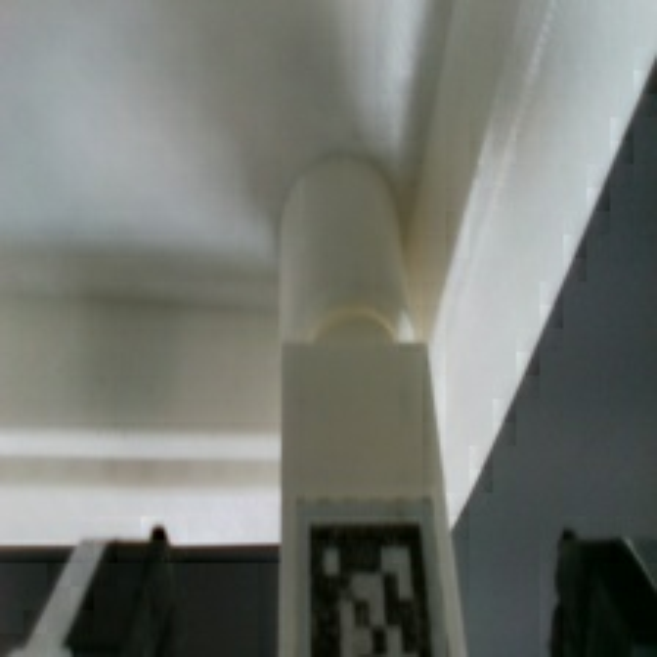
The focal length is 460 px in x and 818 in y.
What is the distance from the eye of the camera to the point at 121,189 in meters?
0.121

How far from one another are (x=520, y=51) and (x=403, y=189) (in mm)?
50

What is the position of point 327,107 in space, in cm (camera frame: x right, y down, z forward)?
(-0.2, -3.0, 11.4)

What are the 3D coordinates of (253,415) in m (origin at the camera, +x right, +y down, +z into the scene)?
(-0.022, 0.015, 0.130)

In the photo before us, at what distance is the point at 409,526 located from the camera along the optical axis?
8.7cm

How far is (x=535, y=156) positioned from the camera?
0.089 metres

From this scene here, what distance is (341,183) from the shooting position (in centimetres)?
11.8

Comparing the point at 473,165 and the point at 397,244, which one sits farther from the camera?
the point at 397,244

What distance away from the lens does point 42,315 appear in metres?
0.132

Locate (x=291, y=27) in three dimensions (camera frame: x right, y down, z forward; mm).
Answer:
(-9, -37, 104)

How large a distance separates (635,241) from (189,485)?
14.2 centimetres

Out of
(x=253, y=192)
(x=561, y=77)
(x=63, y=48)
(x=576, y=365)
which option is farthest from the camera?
(x=576, y=365)

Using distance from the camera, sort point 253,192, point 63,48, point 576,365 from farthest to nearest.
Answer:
point 576,365 → point 253,192 → point 63,48

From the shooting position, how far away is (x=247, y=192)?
0.124m

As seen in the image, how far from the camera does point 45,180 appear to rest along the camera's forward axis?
0.387 ft

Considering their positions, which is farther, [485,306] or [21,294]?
[21,294]

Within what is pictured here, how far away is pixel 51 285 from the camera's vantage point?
0.133 meters

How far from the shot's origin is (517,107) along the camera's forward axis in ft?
0.276

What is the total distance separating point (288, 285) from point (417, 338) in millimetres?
34

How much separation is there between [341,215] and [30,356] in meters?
0.088

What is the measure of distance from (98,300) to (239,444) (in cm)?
5.0

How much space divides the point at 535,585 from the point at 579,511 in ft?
0.156
